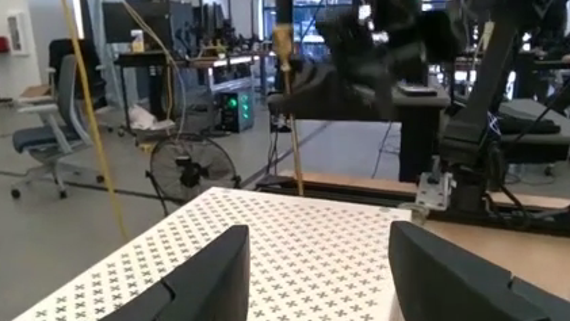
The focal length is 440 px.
sensor-to-surface at column 496, row 295 distance: 6.7cm
sensor-to-surface at column 186, row 153 distance: 264.7cm
sensor-to-surface at column 229, row 302 distance: 8.0cm
